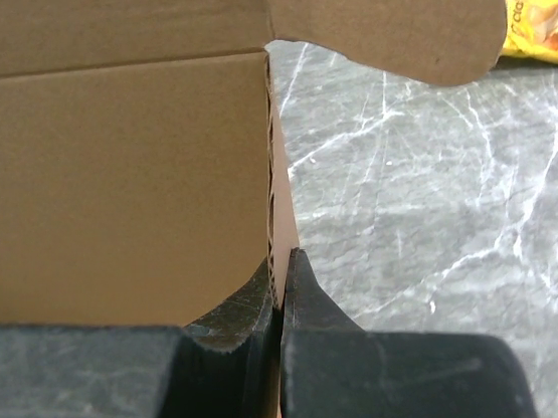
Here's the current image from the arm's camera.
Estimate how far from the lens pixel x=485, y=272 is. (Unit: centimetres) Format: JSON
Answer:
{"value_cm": 30.2}
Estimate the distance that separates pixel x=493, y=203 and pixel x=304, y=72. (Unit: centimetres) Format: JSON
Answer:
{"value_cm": 28.4}
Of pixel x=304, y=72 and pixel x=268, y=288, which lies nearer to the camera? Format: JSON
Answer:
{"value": "pixel x=268, y=288"}
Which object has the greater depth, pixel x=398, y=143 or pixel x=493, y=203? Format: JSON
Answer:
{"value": "pixel x=398, y=143"}
